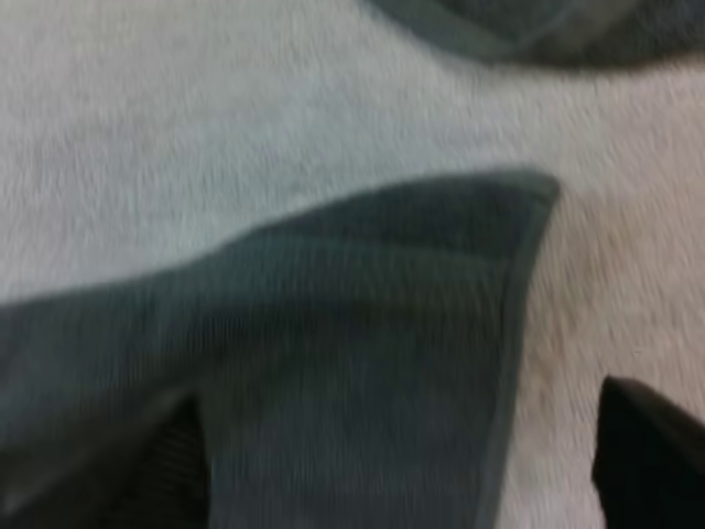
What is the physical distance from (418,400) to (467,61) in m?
0.146

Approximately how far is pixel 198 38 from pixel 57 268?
0.396 feet

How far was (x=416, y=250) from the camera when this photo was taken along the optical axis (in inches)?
9.21

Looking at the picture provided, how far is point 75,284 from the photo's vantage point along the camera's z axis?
29.0cm

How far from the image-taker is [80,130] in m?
0.307

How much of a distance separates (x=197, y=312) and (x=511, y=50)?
0.162 meters

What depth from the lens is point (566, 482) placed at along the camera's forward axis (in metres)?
0.240

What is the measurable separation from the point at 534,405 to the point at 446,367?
0.046m

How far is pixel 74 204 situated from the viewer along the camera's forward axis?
299 mm

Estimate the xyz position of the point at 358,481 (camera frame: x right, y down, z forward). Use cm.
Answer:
(-0.1, 6.6, 21.7)

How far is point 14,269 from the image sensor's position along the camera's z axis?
0.975ft

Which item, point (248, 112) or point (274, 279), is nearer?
point (274, 279)

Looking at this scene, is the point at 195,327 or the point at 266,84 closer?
the point at 195,327

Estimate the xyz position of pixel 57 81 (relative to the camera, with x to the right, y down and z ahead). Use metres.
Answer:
(-0.141, -0.090, 0.315)

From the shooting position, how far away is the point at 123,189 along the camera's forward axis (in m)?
0.296

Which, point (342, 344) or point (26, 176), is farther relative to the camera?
point (26, 176)

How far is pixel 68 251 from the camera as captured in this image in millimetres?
294

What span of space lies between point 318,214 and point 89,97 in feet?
0.414

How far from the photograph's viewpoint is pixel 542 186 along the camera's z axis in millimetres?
264

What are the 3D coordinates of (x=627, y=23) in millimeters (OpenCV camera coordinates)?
(105, -98, 265)
